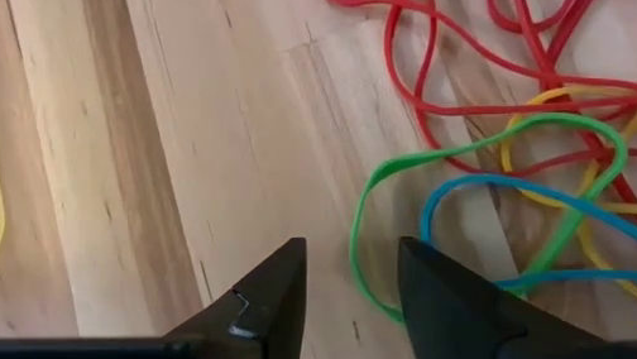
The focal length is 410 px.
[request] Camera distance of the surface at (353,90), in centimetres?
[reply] It's roughly 11.7 centimetres from the lens.
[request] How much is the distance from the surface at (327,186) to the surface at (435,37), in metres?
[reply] 0.050 metres
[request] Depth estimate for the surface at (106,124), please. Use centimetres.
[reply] It's roughly 13.4 centimetres from the lens.
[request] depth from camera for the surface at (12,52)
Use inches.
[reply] The depth is 5.7 inches.
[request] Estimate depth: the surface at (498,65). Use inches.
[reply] That's 4.2 inches.
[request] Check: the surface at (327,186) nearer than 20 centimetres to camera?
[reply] Yes
